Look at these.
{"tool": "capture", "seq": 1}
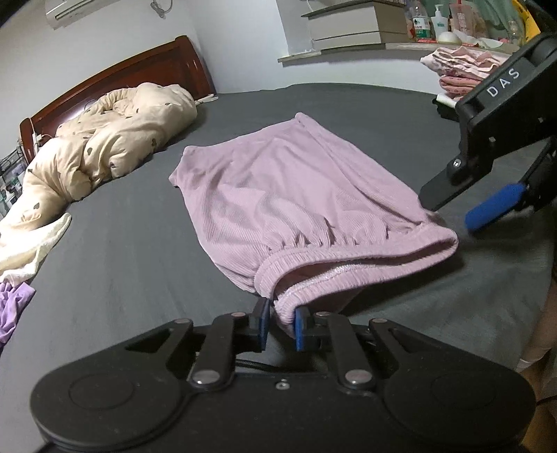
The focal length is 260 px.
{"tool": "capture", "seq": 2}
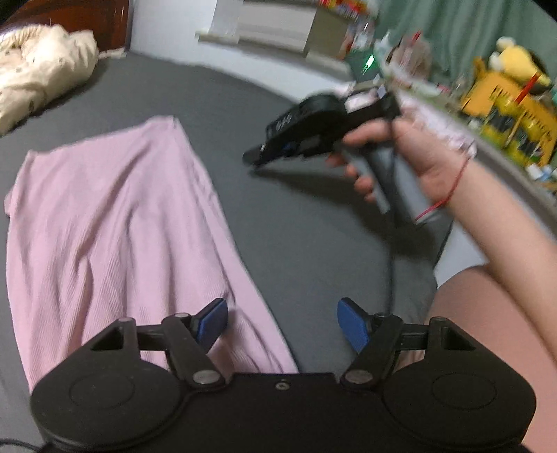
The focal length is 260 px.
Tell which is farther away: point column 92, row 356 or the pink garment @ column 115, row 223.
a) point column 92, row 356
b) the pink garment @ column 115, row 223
b)
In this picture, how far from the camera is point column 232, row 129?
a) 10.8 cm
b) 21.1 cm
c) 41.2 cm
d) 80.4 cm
c)
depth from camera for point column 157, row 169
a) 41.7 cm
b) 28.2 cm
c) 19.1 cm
b)
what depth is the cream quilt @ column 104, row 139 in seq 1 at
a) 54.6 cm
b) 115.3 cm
a)
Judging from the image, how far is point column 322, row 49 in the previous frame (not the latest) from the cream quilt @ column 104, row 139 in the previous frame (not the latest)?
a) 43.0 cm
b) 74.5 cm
b)
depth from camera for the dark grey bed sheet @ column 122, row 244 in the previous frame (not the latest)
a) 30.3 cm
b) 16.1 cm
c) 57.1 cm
a)
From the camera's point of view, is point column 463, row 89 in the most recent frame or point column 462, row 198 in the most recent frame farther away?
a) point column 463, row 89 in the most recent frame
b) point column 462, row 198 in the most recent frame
a)
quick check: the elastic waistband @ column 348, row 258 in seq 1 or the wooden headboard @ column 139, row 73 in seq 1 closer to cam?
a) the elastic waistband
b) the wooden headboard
a)
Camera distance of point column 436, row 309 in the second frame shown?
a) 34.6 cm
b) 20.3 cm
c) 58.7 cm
b)
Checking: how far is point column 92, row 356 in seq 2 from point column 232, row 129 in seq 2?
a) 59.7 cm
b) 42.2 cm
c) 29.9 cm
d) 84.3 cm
b)
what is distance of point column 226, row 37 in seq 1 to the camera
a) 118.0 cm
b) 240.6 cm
a)
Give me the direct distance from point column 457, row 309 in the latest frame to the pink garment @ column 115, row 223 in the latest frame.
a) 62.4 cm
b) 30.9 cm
b)
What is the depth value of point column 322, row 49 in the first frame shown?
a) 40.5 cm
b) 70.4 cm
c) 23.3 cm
b)
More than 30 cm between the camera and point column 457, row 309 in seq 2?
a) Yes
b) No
b)
